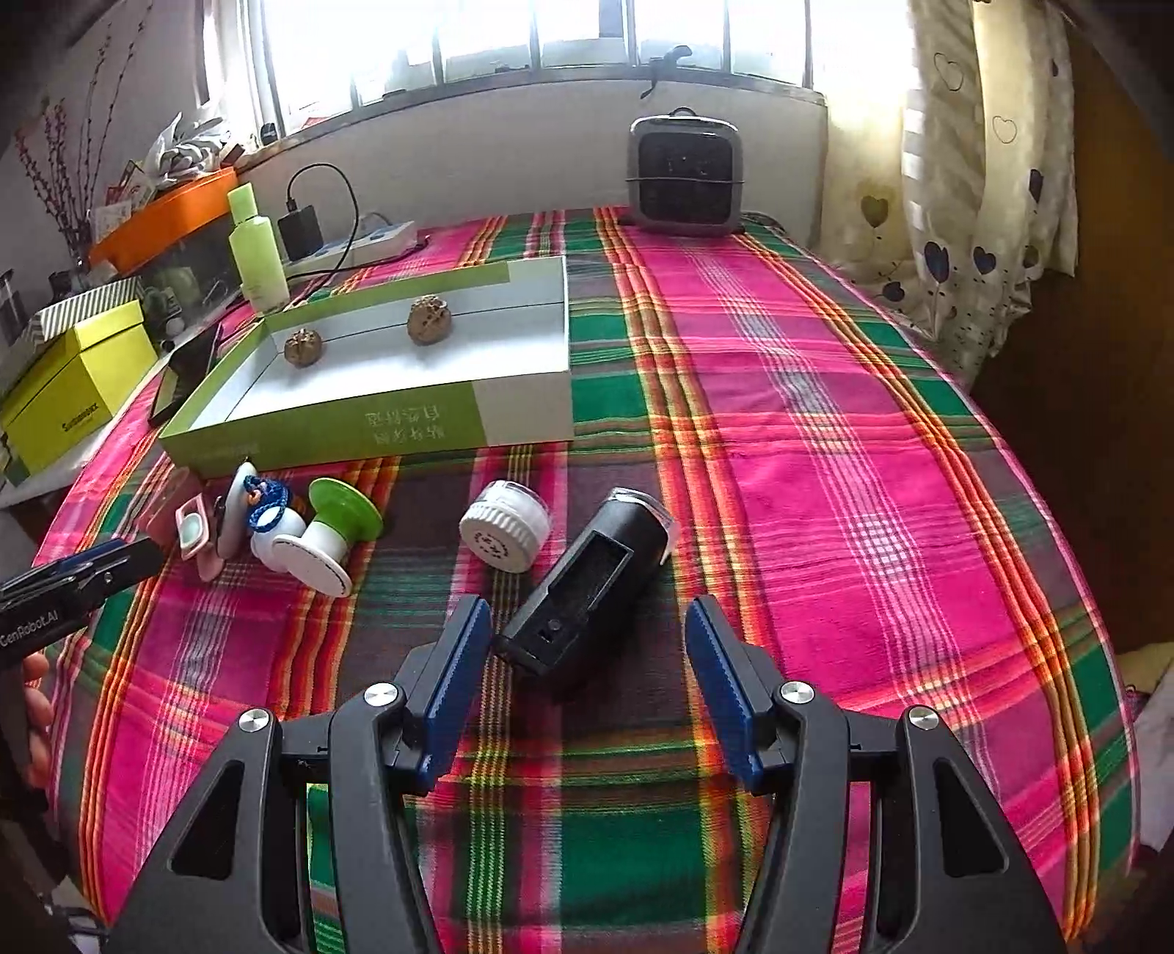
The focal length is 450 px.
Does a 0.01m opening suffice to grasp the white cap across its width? no
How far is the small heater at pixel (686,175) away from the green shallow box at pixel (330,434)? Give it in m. 0.399
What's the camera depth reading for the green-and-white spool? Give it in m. 0.140
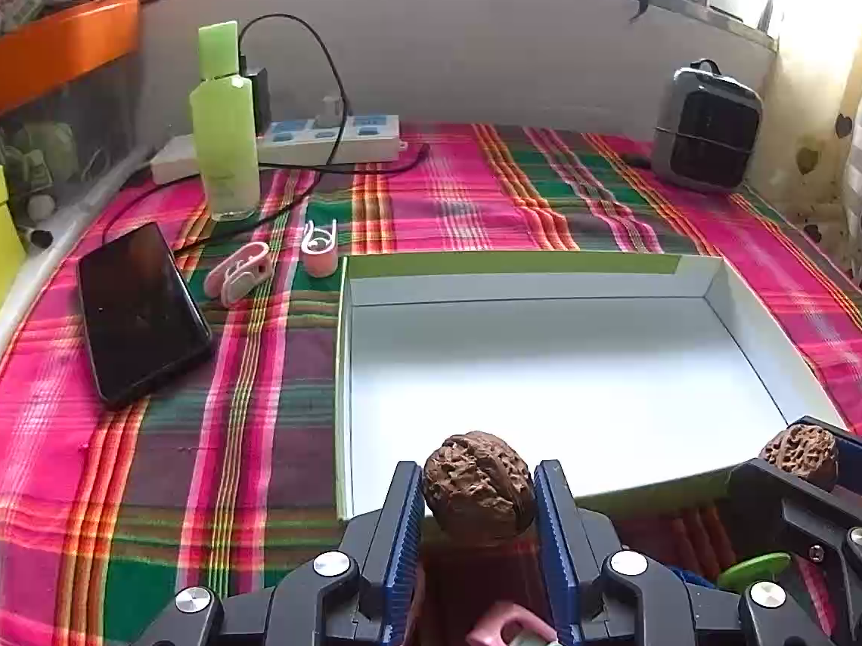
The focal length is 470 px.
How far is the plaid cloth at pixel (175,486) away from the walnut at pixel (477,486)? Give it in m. 0.150
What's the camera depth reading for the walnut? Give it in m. 0.105
